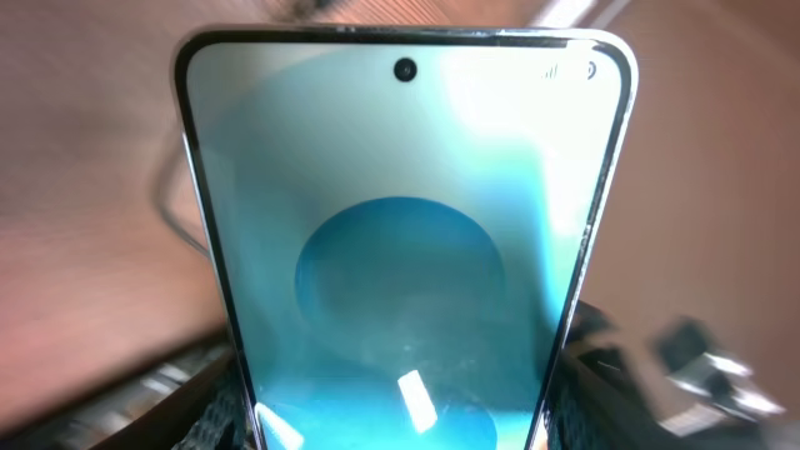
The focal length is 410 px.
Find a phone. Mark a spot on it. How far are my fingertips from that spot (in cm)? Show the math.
Where the fingertips would meet: at (396, 369), depth: about 9.5 cm
Phone: at (404, 149), depth: about 6.5 cm
Ahead = object depth - fingertip depth = 6.5 - 9.5 = -3.0 cm
Right of the fingertips: about 0.2 cm
Down from the fingertips: about -4.6 cm
Straight-line distance = sqrt(ahead^2 + right^2 + down^2) = sqrt((-3.0)^2 + 0.2^2 + (-4.6)^2) = 5.5 cm
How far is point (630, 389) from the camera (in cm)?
30.4
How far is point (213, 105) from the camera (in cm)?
6.2
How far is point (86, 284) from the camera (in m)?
0.24
